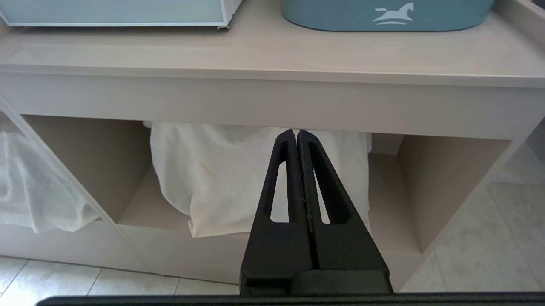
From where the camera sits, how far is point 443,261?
1.08 metres

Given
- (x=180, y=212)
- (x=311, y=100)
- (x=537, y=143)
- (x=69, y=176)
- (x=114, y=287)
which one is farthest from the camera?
(x=537, y=143)

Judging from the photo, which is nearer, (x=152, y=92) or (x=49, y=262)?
(x=152, y=92)

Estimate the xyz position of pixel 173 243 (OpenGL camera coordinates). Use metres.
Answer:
(-0.296, -0.273, -0.833)

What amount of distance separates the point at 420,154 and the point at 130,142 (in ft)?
2.76

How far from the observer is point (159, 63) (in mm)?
389

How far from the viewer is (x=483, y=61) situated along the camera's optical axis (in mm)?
357

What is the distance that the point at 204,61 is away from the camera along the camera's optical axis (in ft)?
1.27

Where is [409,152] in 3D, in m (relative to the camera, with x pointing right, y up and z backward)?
(0.417, 0.004, -0.824)

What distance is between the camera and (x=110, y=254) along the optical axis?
38.68 inches

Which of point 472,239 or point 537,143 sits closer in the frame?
point 472,239

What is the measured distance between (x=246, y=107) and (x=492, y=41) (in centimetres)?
37.2

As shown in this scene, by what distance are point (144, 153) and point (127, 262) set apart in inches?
17.25

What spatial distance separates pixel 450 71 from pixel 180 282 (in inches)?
42.22

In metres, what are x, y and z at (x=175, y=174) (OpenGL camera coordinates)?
(-0.244, -0.052, -0.708)

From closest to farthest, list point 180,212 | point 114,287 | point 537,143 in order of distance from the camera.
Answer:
point 180,212, point 114,287, point 537,143

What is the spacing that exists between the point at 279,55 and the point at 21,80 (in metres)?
0.41

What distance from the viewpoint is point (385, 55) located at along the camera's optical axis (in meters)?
0.38

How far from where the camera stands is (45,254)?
1.08m

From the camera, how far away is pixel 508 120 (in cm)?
38.5

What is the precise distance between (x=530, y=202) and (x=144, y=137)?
161.1 centimetres

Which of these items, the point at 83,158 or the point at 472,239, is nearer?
the point at 83,158

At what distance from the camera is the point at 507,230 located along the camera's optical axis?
3.726ft
